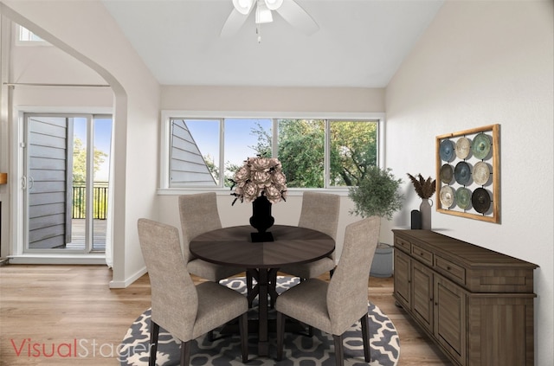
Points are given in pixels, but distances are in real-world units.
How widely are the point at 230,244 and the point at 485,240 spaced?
79.4 inches

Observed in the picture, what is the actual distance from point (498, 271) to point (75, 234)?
515 cm

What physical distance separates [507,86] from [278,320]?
92.8 inches

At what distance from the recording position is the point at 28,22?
195cm

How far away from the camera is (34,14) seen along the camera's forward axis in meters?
1.97

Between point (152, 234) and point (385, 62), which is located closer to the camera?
point (152, 234)

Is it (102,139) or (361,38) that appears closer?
(361,38)

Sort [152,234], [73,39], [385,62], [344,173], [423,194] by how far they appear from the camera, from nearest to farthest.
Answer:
[152,234] → [73,39] → [423,194] → [385,62] → [344,173]

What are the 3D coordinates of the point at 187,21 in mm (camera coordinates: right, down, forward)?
(-993, -1794, 2908)

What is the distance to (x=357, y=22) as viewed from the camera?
9.57 feet

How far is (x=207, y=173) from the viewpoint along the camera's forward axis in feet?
13.9

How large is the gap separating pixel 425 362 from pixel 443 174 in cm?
167

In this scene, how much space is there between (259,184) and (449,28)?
7.97 ft

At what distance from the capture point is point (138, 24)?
2.96 m

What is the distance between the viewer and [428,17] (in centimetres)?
284

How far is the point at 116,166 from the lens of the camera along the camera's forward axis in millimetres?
3174

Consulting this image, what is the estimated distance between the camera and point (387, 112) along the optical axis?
13.1 ft

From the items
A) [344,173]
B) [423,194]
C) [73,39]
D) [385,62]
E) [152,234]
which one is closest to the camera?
[152,234]

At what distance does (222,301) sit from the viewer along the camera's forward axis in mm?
1762

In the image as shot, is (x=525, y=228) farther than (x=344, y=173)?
No

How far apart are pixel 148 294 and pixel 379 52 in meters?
4.05

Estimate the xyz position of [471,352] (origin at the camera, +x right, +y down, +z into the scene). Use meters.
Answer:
(1.21, 1.05, 1.63)

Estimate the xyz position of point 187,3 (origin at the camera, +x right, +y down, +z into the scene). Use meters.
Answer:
(-0.93, -1.86, 2.72)
